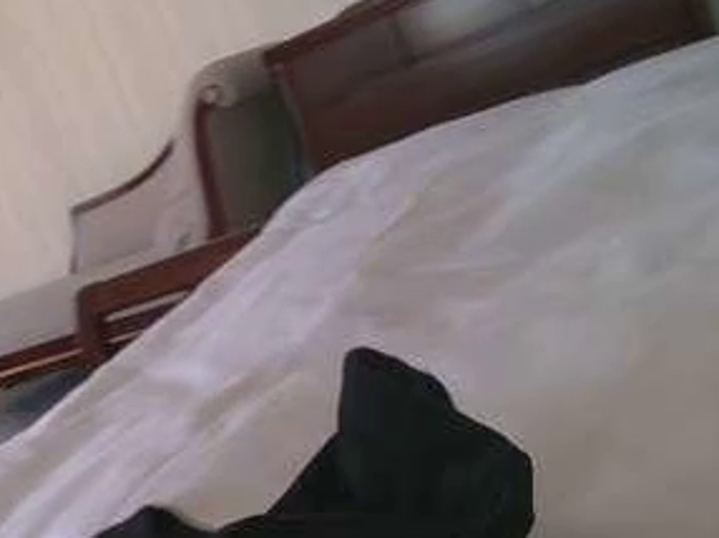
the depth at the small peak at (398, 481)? 0.331 meters
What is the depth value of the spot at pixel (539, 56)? 2.926 meters
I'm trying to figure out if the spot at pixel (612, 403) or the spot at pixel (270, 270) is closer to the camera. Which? the spot at pixel (612, 403)
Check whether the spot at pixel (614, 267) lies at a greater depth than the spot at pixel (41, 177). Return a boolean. false
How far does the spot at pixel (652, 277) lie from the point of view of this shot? 0.552 meters
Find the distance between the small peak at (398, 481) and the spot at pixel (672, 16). 2.697 meters
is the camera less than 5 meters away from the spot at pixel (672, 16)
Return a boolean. true
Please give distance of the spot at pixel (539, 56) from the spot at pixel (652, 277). 2.465 meters
